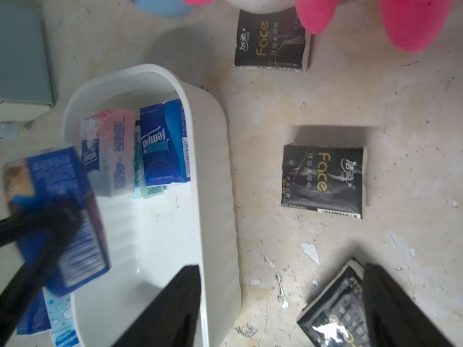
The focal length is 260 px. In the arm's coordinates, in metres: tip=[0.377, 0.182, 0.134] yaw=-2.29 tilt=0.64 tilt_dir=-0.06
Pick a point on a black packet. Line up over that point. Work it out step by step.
Black packet: pixel (324, 181)
Where the gripper would land: (328, 215)
Error right in the image ≈ -0.003 m
Error up in the image ≈ 0.023 m
Image right, in the arm's axes = (cos(yaw), sin(yaw)) = (cos(-2.29), sin(-2.29)) = (-0.659, -0.752)
Image up, in the arm's axes = (-sin(yaw), cos(yaw)) = (0.752, -0.659)
Move = error right × image right + error up × image up = -0.003 × (-0.659, -0.752) + 0.023 × (0.752, -0.659) = (0.019, -0.013) m
New position = tip + move = (0.377, 0.182) + (0.019, -0.013) = (0.396, 0.169) m
Length of the move = √(0.019² + (-0.013)²) = 0.023 m
Lined up to begin with (within 0.02 m)? 0.023 ≥ 0.02, so no
